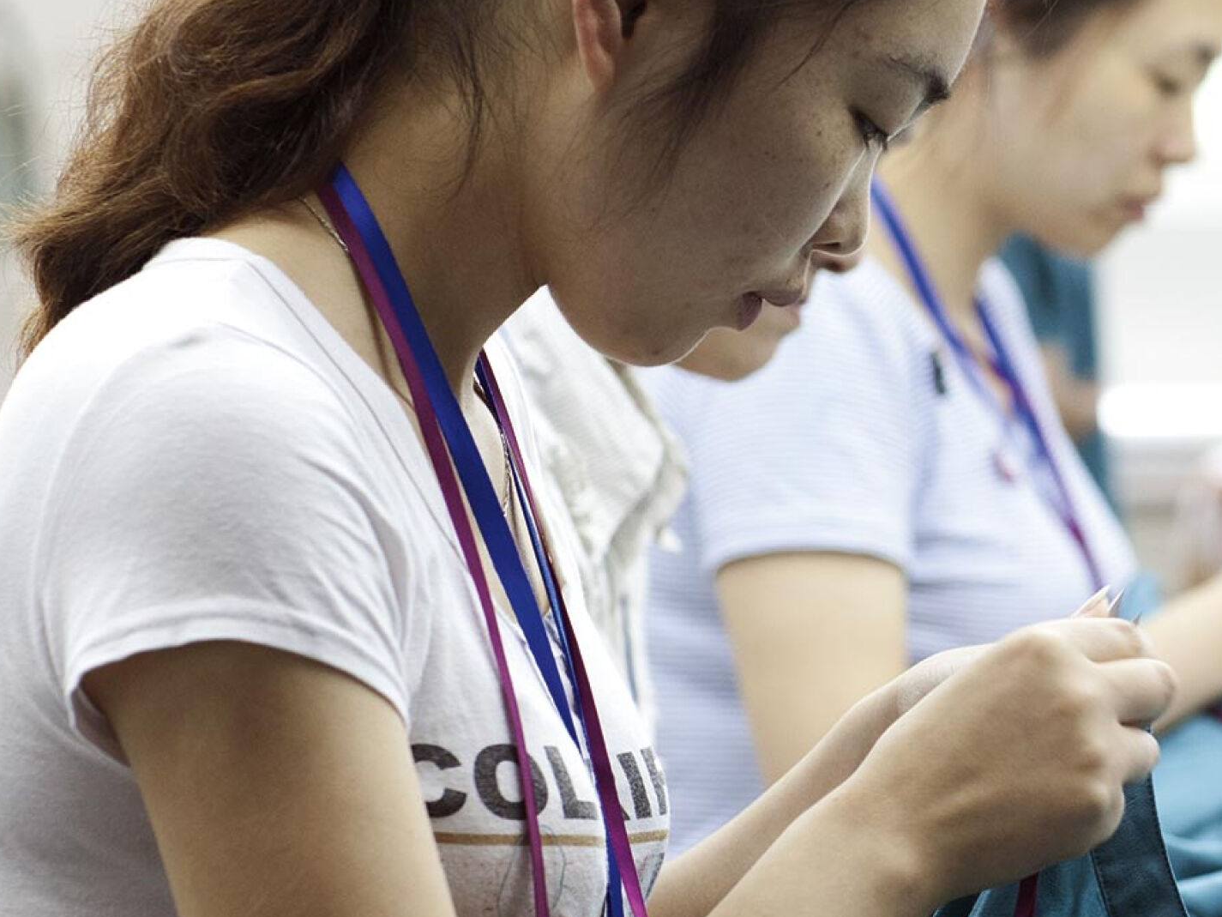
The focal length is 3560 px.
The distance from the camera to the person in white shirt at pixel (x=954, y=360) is 166 centimeters.
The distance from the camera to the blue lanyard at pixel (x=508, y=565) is 122 centimeters.
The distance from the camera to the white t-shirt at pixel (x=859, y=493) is 155 centimeters.
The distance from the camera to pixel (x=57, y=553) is 111 centimeters.
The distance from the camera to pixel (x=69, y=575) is 110 centimeters.
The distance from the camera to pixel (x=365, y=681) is 110 centimeters.
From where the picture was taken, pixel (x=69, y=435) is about 111 centimeters away.
